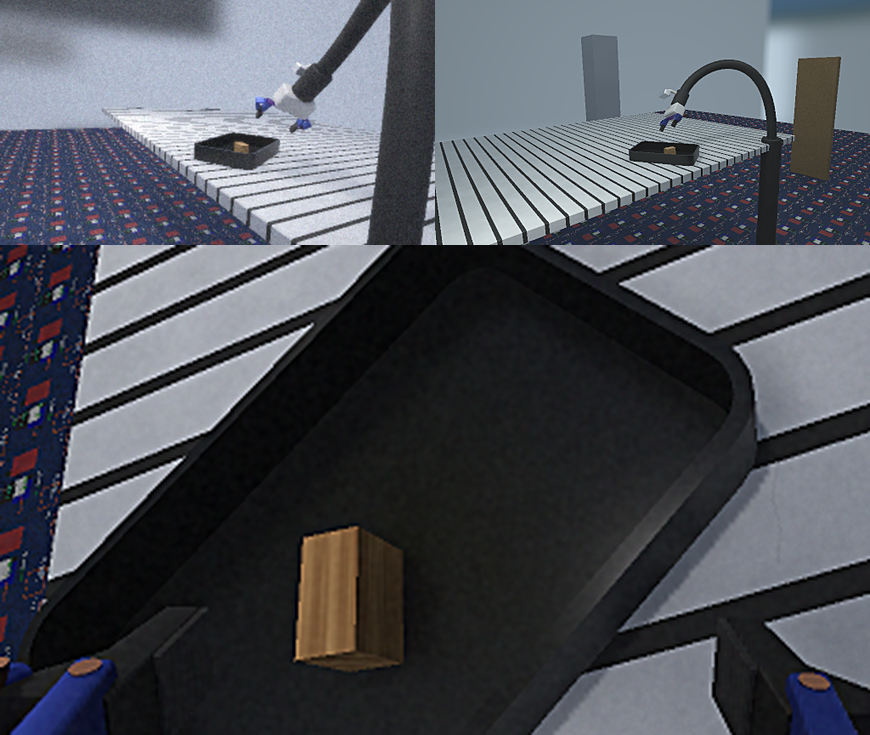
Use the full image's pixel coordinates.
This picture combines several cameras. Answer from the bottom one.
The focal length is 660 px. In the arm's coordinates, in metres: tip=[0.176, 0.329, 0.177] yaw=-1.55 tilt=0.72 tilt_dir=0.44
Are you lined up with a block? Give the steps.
Block: at (350, 600)
Going straight down, the gripper lands at: (580, 692)
Error right in the picture ≈ -0.068 m
Error up in the picture ≈ 0.026 m
Picture right, in the arm's axes = (cos(yaw), sin(yaw)) = (cos(-1.55), sin(-1.55)) = (0.021, -1.000)
Picture up, in the arm's axes = (-sin(yaw), cos(yaw)) = (1.000, 0.021)
Move = error right × picture right + error up × picture up = -0.068 × (0.021, -1.000) + 0.026 × (1.000, 0.021) = (0.025, 0.069) m
Goal = tip + move = (0.176, 0.329) + (0.025, 0.069) = (0.201, 0.398) m
Distance to move = √(0.025² + 0.069²) = 0.073 m
Lined up (within 0.02 m)? 0.073 ≥ 0.02, so no
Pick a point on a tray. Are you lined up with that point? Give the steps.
Tray: at (449, 460)
Going straight down, the gripper lands at: (580, 692)
Error right in the picture ≈ -0.051 m
Error up in the picture ≈ 0.088 m
Picture right, in the arm's axes = (cos(yaw), sin(yaw)) = (cos(-1.55), sin(-1.55)) = (0.021, -1.000)
Picture up, in the arm's axes = (-sin(yaw), cos(yaw)) = (1.000, 0.021)
Move = error right × picture right + error up × picture up = -0.051 × (0.021, -1.000) + 0.088 × (1.000, 0.021) = (0.087, 0.053) m
Goal = tip + move = (0.176, 0.329) + (0.087, 0.053) = (0.263, 0.382) m
Distance to move = √(0.087² + 0.053²) = 0.102 m
Lined up (within 0.02 m)? 0.102 ≥ 0.02, so no
